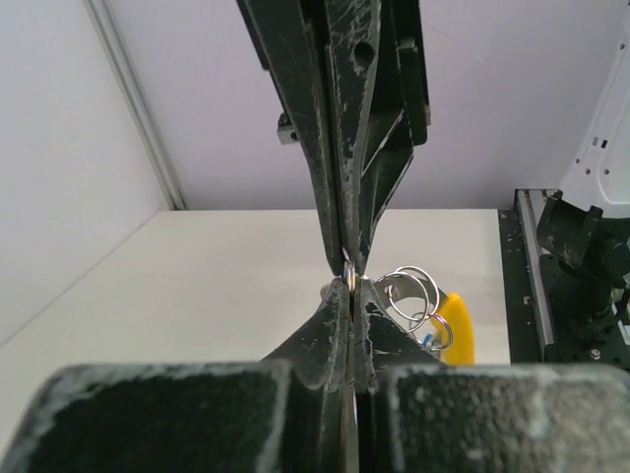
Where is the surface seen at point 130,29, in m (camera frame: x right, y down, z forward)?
(-0.335, -0.380, 0.814)

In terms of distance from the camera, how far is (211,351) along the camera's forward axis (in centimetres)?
56.2

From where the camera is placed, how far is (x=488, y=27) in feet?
2.07

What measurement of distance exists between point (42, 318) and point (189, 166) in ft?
1.31

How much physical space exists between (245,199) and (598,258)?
70.6cm

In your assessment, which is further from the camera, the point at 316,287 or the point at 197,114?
the point at 197,114

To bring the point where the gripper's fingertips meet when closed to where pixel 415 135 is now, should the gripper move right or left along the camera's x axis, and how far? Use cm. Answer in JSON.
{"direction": "right", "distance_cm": 3.6}

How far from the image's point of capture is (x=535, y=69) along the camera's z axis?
63.9cm

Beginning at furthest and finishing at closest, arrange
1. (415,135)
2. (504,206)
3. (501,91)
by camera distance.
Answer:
1. (504,206)
2. (501,91)
3. (415,135)

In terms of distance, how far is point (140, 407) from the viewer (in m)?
0.03

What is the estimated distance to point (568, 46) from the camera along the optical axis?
0.61m

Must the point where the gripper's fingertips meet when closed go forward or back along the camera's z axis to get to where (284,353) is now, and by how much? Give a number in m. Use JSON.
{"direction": "back", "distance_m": 0.064}

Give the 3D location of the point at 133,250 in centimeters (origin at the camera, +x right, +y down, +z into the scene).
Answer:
(-33.7, 2.7, 83.1)

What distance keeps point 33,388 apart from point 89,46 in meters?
0.57

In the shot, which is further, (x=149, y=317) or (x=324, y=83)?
(x=149, y=317)

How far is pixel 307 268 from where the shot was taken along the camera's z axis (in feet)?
2.22

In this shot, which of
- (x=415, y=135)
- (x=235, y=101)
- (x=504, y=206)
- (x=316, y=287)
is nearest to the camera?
(x=415, y=135)

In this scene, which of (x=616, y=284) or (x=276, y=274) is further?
(x=276, y=274)

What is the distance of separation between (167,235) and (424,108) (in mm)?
751

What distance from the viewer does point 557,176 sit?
0.72 metres

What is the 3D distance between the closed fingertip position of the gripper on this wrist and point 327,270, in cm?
51.1

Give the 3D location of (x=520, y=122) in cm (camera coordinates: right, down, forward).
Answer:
(34.9, -19.4, 68.9)

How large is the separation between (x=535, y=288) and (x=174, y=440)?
585mm

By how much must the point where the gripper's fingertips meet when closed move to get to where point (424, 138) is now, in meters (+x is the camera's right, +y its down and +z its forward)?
(0.040, -0.066, 0.055)

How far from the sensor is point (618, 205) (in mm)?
378

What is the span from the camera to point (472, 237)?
0.66 m

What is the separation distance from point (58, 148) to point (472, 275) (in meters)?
0.69
